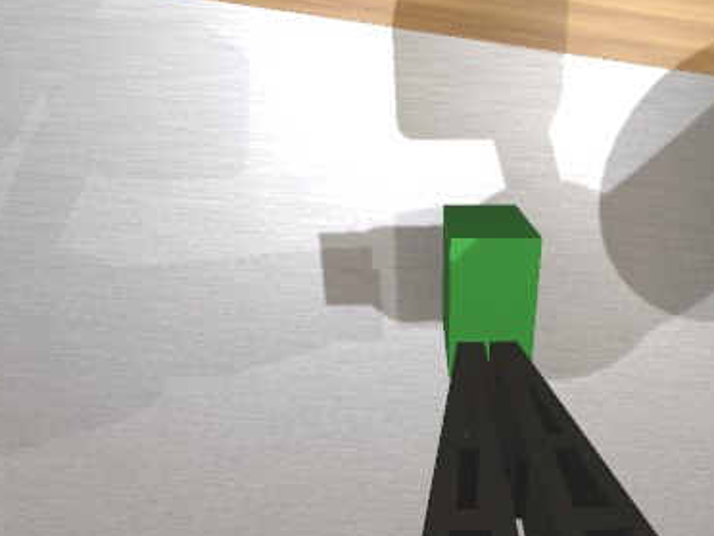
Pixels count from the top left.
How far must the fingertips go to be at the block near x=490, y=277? 0.037 metres.
